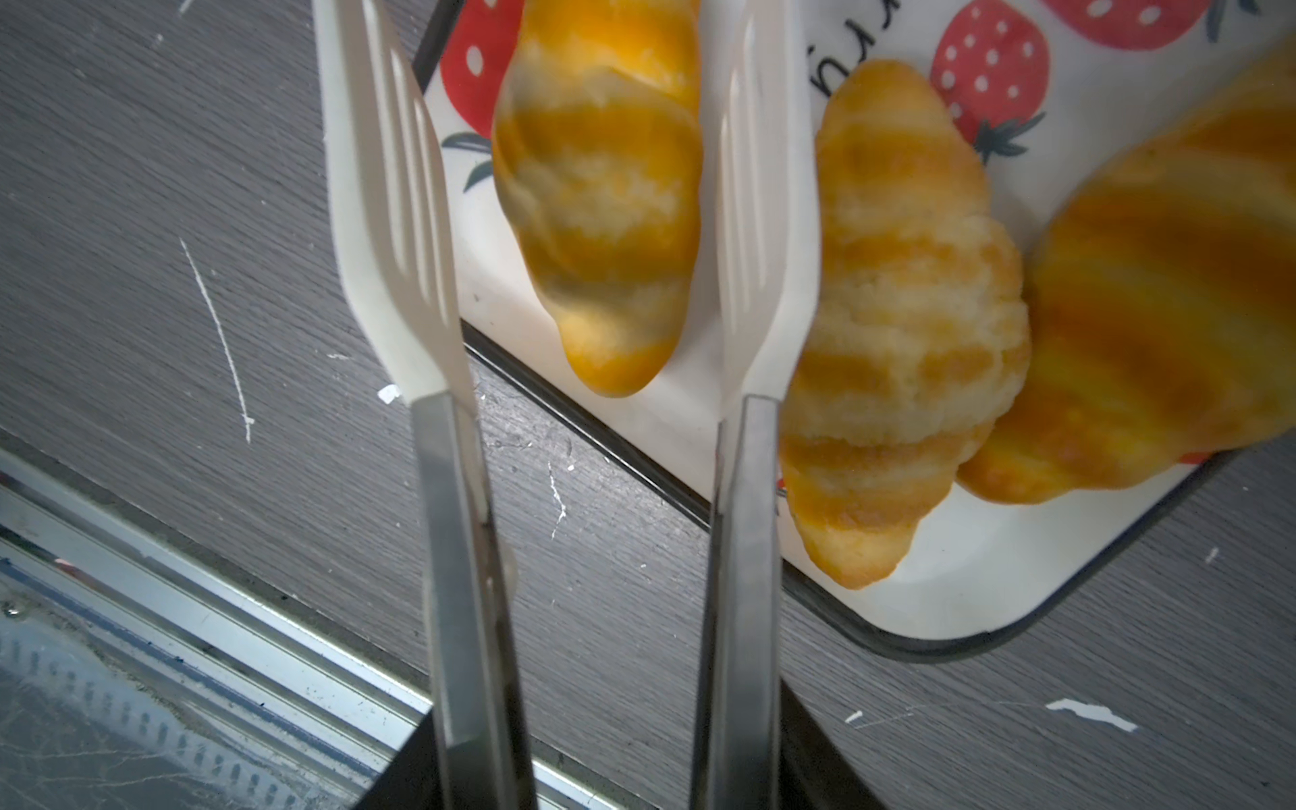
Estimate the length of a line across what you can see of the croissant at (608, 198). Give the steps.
Real size ≈ 5.6 cm
Endpoints: (499, 198), (698, 198)
Size in the image = 698 − 499 = 199 px
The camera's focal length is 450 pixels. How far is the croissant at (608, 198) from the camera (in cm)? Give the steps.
Depth = focal length × real size / size in the image = 450 × 5.6 / 199 = 12.7 cm
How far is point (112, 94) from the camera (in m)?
0.17
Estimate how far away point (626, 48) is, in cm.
11.2
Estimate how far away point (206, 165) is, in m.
0.17
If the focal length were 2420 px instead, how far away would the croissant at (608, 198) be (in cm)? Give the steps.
Depth = focal length × real size / size in the image = 2420 × 5.6 / 199 = 68.1 cm
